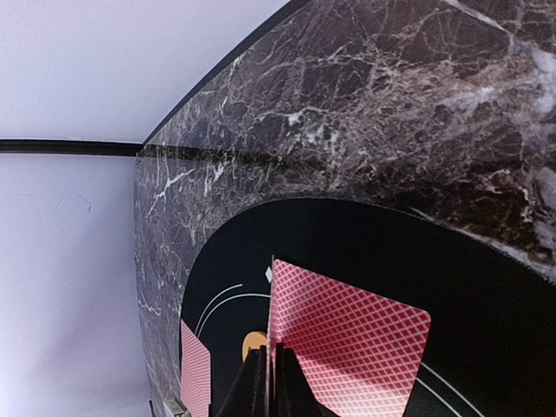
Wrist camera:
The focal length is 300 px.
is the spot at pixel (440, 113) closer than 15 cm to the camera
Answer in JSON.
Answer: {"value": true}
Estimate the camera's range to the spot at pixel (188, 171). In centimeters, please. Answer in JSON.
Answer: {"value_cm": 29.0}
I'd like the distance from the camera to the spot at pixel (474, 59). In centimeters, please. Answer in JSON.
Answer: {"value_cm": 7.0}
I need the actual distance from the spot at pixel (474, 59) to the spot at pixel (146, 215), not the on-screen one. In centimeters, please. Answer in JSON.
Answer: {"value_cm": 52.4}
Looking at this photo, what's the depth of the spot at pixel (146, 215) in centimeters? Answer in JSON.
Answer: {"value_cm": 50.4}
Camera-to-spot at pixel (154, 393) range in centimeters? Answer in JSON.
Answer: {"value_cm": 59.2}
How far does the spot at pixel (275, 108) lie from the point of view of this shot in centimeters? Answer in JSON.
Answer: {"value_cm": 16.3}
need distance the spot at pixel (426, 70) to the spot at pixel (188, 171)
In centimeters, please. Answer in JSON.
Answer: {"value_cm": 24.5}
